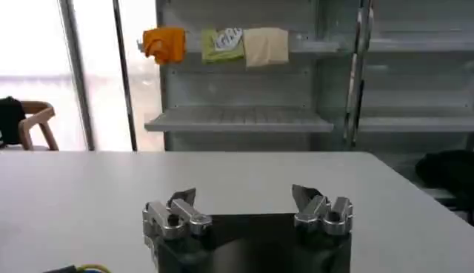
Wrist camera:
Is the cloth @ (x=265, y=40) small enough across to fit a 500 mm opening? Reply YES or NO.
YES
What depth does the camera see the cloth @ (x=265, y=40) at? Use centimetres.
The camera is 106.2 cm from the cloth @ (x=265, y=40).
